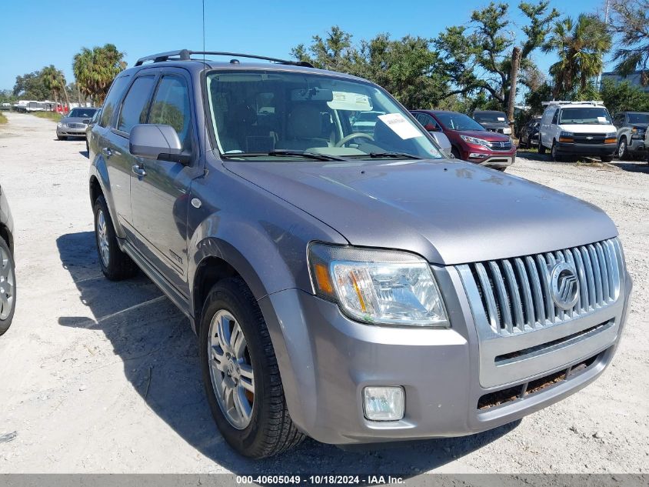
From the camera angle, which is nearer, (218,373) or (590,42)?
(218,373)

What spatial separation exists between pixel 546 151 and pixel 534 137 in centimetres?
304

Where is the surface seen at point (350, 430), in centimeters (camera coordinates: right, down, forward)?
(10, 69, 202)

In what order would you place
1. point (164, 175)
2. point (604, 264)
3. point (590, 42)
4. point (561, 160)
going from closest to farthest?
1. point (604, 264)
2. point (164, 175)
3. point (561, 160)
4. point (590, 42)

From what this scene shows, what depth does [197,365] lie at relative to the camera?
351cm

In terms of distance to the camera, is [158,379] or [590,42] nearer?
[158,379]

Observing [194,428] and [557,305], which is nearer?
[557,305]

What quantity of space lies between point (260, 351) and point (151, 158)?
1.44 meters

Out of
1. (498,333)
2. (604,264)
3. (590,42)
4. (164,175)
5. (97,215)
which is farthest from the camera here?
(590,42)

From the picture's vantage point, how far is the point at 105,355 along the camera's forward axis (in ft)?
12.0

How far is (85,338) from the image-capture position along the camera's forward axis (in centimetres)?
391

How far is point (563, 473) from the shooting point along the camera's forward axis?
8.30 ft

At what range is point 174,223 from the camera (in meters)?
3.16

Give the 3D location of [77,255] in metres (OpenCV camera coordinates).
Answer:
(-2.75, 0.14, 6.08)

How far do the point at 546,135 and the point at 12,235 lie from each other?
19.2 metres

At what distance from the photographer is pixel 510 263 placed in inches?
82.5

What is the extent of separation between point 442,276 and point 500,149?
12814 millimetres

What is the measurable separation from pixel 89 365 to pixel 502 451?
2546 mm

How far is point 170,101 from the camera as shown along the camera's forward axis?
141 inches

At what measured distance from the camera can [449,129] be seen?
14307mm

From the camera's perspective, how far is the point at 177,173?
3122 millimetres

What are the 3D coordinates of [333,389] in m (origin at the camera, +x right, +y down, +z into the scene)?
(0.03, 0.53, 1.99)

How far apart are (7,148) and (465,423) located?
23.1 metres
